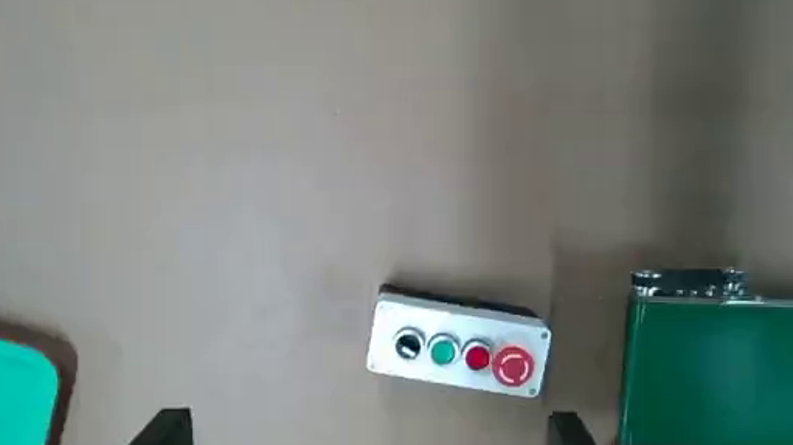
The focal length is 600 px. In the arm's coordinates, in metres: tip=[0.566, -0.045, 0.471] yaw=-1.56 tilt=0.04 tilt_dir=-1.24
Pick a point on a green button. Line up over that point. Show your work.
Green button: at (443, 349)
Going straight down, the gripper lands at: (388, 222)
Offset right in the image ≈ 0.051 m
Offset up in the image ≈ -0.113 m
Image right, in the arm's axes = (cos(yaw), sin(yaw)) = (cos(-1.56), sin(-1.56)) = (0.011, -1.000)
Image up, in the arm's axes = (-sin(yaw), cos(yaw)) = (1.000, 0.011)
Move = offset right × image right + offset up × image up = 0.051 × (0.011, -1.000) + (-0.113) × (1.000, 0.011) = (-0.112, -0.052) m
Target = tip + move = (0.566, -0.045) + (-0.112, -0.052) = (0.454, -0.097) m
Length of the move = √((-0.112)² + (-0.052)²) = 0.123 m
Lined up before the move (within 0.02 m)? 0.123 ≥ 0.02, so no
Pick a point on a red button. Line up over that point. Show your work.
Red button: at (512, 365)
Going straight down, the gripper lands at: (388, 222)
Offset right in the image ≈ 0.115 m
Offset up in the image ≈ -0.125 m
Image right, in the arm's axes = (cos(yaw), sin(yaw)) = (cos(-1.56), sin(-1.56)) = (0.011, -1.000)
Image up, in the arm's axes = (-sin(yaw), cos(yaw)) = (1.000, 0.011)
Move = offset right × image right + offset up × image up = 0.115 × (0.011, -1.000) + (-0.125) × (1.000, 0.011) = (-0.124, -0.116) m
Target = tip + move = (0.566, -0.045) + (-0.124, -0.116) = (0.442, -0.161) m
Length of the move = √((-0.124)² + (-0.116)²) = 0.170 m
Lined up before the move (within 0.02 m)? 0.170 ≥ 0.02, so no
